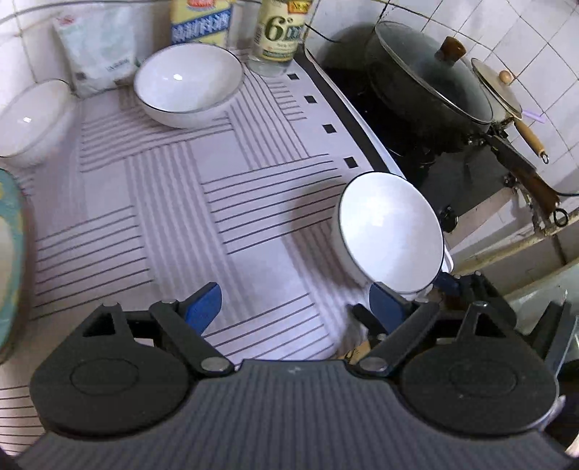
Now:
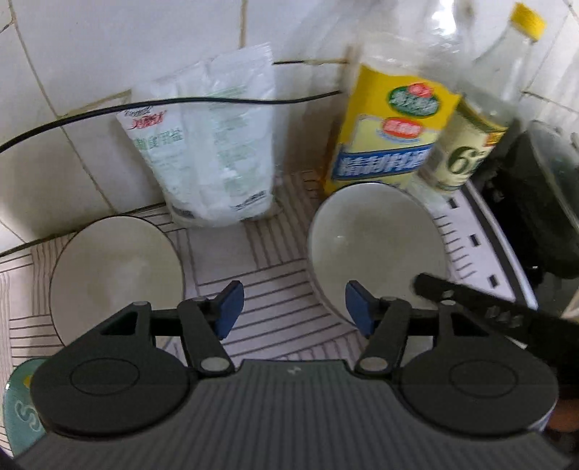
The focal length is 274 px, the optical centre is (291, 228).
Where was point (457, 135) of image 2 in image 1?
[266, 9]
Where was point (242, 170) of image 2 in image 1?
[115, 43]
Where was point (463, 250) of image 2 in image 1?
[294, 104]
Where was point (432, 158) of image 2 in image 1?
[254, 31]
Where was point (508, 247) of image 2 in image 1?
[354, 113]
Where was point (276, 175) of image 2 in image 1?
hidden
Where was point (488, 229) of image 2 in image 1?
[330, 97]
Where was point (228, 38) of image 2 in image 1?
out of view
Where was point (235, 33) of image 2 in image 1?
out of view
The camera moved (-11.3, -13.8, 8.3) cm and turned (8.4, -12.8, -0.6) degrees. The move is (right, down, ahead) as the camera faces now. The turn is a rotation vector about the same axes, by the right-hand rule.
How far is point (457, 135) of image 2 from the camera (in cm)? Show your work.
Match in image 1: (266, 9)
Lens distortion: too large to triangulate
Depth by eye ≈ 19.5 cm
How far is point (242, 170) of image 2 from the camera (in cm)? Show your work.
Match in image 1: (115, 43)
Lens distortion: too large to triangulate
Depth by eye ≈ 19.5 cm
